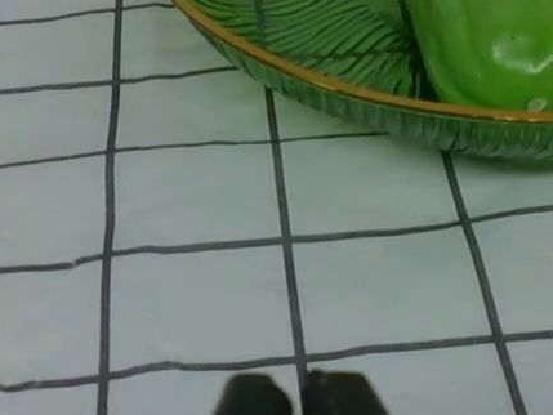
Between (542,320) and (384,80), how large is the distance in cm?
10.1

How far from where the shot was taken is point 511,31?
297 mm

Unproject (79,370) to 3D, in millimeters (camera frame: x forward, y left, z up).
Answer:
(283, 48, -39)

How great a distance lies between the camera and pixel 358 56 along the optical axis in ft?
1.195

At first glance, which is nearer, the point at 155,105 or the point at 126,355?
the point at 126,355

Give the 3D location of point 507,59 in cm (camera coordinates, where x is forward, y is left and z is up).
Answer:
(29.5, -5.9, 3.8)

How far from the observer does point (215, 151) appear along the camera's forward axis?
0.338 m

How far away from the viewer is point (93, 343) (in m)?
0.289

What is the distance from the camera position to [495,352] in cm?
27.8

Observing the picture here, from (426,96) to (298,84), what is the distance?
0.051 m

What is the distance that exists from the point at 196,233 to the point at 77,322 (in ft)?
0.135

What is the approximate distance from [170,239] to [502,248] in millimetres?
88

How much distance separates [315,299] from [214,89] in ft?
0.307

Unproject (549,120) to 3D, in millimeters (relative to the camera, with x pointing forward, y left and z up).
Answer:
(282, -66, 21)

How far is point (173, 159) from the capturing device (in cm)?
33.7

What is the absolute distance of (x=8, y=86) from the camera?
0.367 m

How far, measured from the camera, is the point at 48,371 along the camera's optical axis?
284 mm

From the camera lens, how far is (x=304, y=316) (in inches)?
11.45

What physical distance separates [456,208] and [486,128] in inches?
1.23
